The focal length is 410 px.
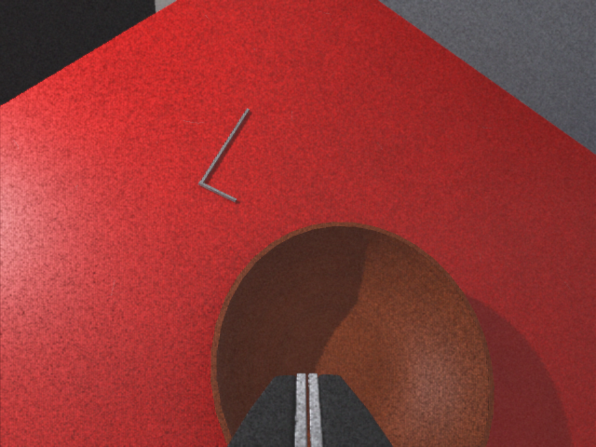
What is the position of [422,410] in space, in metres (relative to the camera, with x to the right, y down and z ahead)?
(0.076, 0.114, 0.248)

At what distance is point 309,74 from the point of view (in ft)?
1.189

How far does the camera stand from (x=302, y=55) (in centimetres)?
37.0

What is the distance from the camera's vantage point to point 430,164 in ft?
1.156

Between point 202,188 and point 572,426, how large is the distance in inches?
12.18

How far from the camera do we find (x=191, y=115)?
0.316 m

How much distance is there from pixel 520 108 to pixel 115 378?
1.401ft

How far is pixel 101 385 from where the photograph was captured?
22.8cm

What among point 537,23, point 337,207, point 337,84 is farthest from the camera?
point 537,23

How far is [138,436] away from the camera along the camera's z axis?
222 millimetres

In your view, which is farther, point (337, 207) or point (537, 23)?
point (537, 23)

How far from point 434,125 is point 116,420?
1.100 feet

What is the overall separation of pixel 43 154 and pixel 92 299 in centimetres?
10.9

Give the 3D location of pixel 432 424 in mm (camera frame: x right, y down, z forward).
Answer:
(80, 119, 240)

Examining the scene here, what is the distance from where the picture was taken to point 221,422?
7.51 inches

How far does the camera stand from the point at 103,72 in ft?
1.028

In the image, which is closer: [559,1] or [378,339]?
[378,339]
